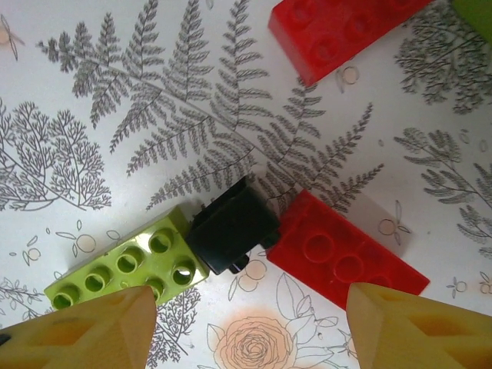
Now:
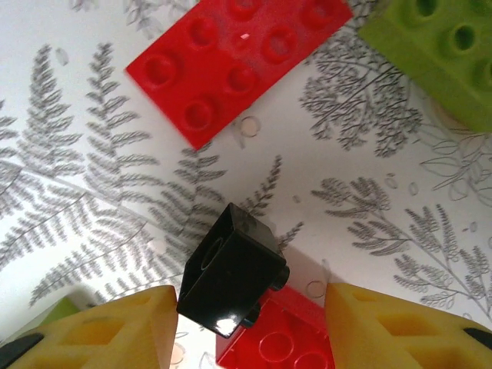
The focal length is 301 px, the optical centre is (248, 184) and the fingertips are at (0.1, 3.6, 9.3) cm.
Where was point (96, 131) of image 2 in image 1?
[226, 65]
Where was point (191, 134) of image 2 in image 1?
[317, 66]
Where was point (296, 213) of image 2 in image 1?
[379, 155]
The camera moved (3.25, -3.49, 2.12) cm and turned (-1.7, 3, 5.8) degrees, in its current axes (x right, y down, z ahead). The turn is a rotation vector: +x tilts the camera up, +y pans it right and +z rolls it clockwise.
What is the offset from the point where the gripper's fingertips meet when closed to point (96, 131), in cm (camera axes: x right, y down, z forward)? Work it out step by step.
Same point in image 1: (226, 65)
Lens distortion: small
With the camera's turn undone = (226, 65) rotated by (1.7, -3, -5.8) degrees = (197, 57)
Disparity in x = 197 - 96 = 101 px
Pixels from centre = 197 - 248 = -51 px
Depth = (focal length × move right - pixels from centre × move ahead) / disparity = (301 × 3.25 - (-51) × 2.12) / 101 = (978.25 - (-108.12)) / 101 = 1086.37 / 101 = 10.8 cm
Right of the camera = (x - centre x) × depth / focal length = (96 - 248) × 10.8 / 301 = -5.5 cm
Down from the camera = (y - centre y) × depth / focal length = (131 - 184) × 10.8 / 301 = -1.9 cm
Offset = (right, down, depth) - fingertips = (-5.5, -1.9, 10.8) - (0.1, 3.6, 9.3) = (-5.6, -5.5, 1.5) cm
Between the fingers? no
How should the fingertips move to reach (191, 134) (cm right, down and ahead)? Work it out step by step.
Same point in image 1: (317, 66)
Lens distortion: small
With the camera's turn undone = (317, 66) rotated by (1.7, -3, -5.8) degrees = (289, 51)
Disparity in x = 289 - 191 = 98 px
Pixels from centre = 289 - 248 = 41 px
Depth = (focal length × move right - pixels from centre × move ahead) / disparity = (301 × 3.25 - 41 × 2.12) / 98 = (978.25 - 86.92) / 98 = 891.33 / 98 = 9.1 cm
Right of the camera = (x - centre x) × depth / focal length = (191 - 248) × 9.1 / 301 = -1.7 cm
Down from the camera = (y - centre y) × depth / focal length = (134 - 184) × 9.1 / 301 = -1.5 cm
Offset = (right, down, depth) - fingertips = (-1.7, -1.5, 9.1) - (0.1, 3.6, 9.3) = (-1.8, -5.1, -0.2) cm
Between the fingers? no
